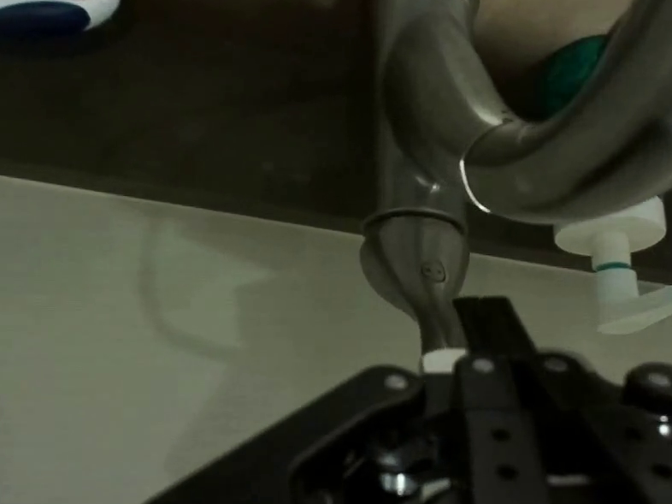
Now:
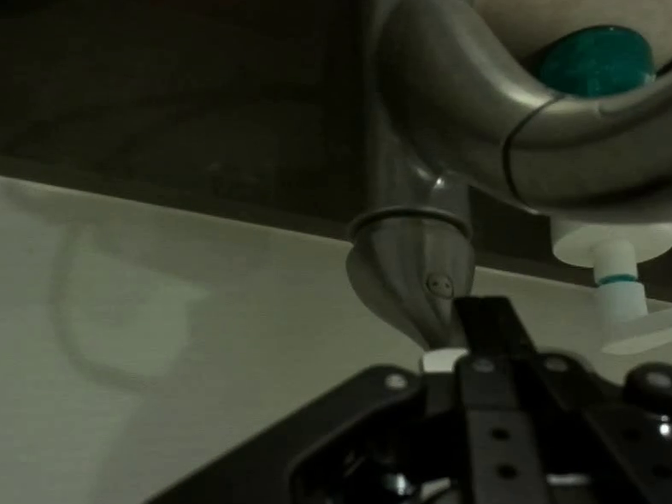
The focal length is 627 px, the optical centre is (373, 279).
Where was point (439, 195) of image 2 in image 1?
[435, 197]
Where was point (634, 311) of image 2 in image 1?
[626, 294]
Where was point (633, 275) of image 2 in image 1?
[626, 263]
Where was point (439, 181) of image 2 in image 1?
[435, 186]
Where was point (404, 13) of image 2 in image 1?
[407, 40]
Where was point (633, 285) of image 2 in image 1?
[625, 271]
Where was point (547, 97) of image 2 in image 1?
[499, 121]
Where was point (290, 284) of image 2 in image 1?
[322, 275]
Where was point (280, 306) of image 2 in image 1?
[313, 294]
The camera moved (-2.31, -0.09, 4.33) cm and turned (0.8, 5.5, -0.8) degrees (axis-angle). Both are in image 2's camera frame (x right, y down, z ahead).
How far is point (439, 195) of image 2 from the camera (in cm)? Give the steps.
Same point in image 1: (435, 197)
Lens distortion: small
Corrected for the turn = (435, 197) rotated by (-0.8, -5.5, 0.8) degrees = (376, 207)
Shift in x = 376 - 439 = -63 px
Pixels from centre = 376 - 373 = 3 px
Depth = (focal length * move right - pixels from centre * move ahead) / shift = (627 * (-2.31) - 3 * 4.33) / (-63) = (-1448.37 - 12.99) / (-63) = -1461.36 / (-63) = 23.2 cm
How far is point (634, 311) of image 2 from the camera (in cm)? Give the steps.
Same point in image 1: (626, 294)
Lens distortion: small
Corrected for the turn = (626, 294) rotated by (-0.8, -5.5, 0.8) degrees = (558, 305)
Shift in x = 558 - 634 = -76 px
Pixels from centre = 558 - 373 = 185 px
Depth = (focal length * move right - pixels from centre * move ahead) / shift = (627 * (-2.31) - 185 * 4.33) / (-76) = (-1448.37 - 801.05) / (-76) = -2249.42 / (-76) = 29.6 cm
